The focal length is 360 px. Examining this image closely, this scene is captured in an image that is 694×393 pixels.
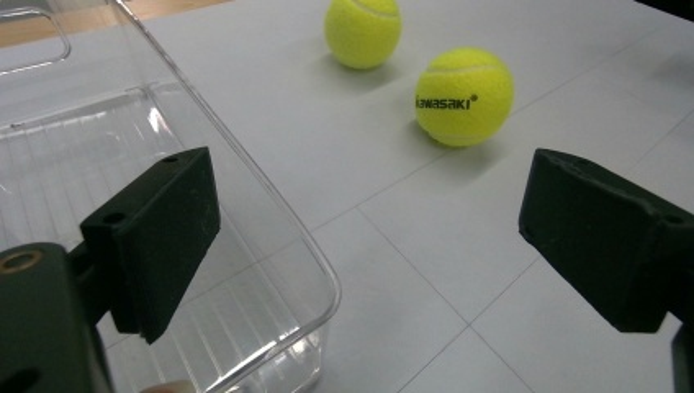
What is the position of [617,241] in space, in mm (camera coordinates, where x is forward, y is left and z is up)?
(68, -52, -9)

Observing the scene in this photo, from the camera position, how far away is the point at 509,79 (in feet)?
0.752

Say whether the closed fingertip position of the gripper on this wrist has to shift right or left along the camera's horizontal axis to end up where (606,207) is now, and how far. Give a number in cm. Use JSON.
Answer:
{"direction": "right", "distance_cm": 4.7}

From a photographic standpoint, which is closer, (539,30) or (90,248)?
(90,248)

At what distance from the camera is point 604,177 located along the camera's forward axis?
7.5 centimetres

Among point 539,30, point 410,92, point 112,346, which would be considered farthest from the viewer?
point 539,30

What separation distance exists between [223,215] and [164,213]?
0.138 meters

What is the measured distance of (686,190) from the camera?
25.8 centimetres

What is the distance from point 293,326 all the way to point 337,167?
0.109 m

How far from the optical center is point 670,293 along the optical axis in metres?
0.065

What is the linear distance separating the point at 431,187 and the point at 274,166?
105 millimetres

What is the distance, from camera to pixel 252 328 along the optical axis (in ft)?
0.549

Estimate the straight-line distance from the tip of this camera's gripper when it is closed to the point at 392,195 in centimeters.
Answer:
12.2

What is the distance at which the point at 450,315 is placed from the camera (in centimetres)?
18.1

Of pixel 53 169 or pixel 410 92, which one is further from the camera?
pixel 410 92

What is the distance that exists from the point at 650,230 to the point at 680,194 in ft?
0.885

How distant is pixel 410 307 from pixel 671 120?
0.316m

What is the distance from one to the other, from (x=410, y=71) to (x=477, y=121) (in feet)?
0.402

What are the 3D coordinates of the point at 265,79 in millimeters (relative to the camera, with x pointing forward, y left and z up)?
(295, 68, 98)

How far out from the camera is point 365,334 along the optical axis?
17.1cm

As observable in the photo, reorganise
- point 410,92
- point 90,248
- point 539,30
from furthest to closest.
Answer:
point 539,30, point 410,92, point 90,248

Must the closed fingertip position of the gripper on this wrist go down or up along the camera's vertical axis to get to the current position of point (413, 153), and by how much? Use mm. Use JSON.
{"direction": "up", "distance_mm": 27}

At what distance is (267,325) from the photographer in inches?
6.64

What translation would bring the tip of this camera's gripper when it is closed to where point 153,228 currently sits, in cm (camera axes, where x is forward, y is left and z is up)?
(-3.9, 4.2, -1.1)

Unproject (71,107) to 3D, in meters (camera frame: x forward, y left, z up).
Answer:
(0.251, 0.197, 0.064)

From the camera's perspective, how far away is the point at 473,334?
0.176 m

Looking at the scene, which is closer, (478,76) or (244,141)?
(478,76)
